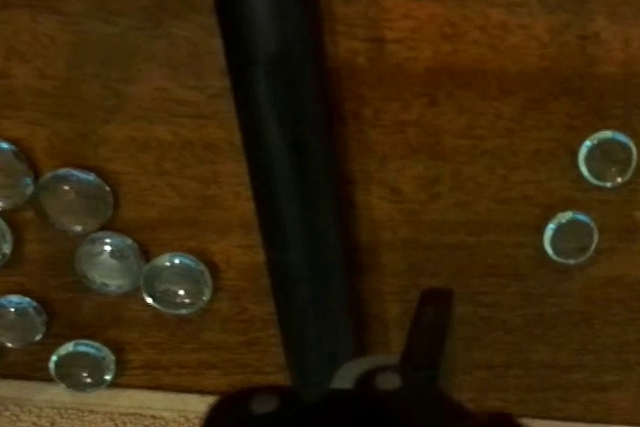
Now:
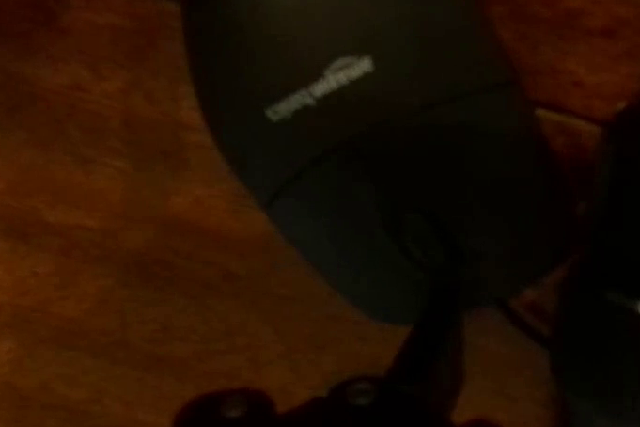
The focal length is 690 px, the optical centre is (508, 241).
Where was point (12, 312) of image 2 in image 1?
out of view
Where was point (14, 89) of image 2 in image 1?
out of view
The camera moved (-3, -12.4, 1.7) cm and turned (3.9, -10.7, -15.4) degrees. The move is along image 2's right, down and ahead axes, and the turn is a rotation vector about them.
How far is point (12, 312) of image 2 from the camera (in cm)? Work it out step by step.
Match in image 1: out of view, so can't triangulate
Depth by eye ≈ 18.1 cm
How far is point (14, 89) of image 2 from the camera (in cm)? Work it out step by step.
Match in image 1: out of view, so can't triangulate
Depth by eye ≈ 15.7 cm
